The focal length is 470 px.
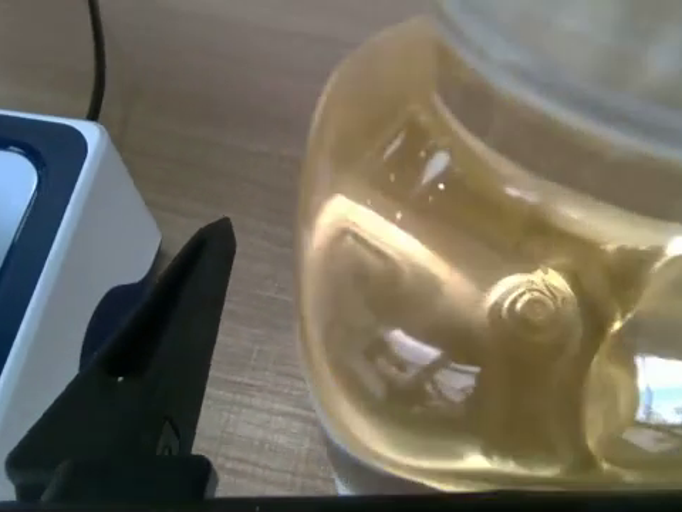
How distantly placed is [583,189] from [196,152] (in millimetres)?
181

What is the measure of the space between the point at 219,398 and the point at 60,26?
237 millimetres

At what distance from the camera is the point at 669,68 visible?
0.21m

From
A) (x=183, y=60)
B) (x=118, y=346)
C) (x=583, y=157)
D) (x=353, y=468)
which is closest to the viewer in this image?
(x=118, y=346)

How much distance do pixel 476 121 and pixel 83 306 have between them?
173 mm

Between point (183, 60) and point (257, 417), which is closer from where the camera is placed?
point (257, 417)

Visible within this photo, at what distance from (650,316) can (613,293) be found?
0.01 metres

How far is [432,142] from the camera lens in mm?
199

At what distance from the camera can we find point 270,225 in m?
0.21

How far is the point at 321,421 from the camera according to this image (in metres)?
0.17

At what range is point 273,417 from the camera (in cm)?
17.3

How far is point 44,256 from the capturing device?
12.9 cm

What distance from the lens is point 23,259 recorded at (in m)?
0.13

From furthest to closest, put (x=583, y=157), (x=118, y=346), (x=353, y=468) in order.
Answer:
(x=583, y=157), (x=353, y=468), (x=118, y=346)

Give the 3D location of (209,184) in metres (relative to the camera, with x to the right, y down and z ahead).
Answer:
(-0.063, -0.034, 0.224)

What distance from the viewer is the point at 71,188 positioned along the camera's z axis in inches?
5.48

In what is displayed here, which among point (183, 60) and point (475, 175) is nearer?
point (475, 175)

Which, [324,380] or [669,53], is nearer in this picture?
[324,380]

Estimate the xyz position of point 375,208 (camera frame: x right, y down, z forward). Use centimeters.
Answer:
(1.5, -2.0, 18.9)

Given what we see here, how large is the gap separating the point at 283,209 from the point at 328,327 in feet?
0.23

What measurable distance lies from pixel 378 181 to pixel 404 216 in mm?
21

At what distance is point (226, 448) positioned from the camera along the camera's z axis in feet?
0.55

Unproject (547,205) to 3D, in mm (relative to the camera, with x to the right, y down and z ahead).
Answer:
(84, -20, 183)
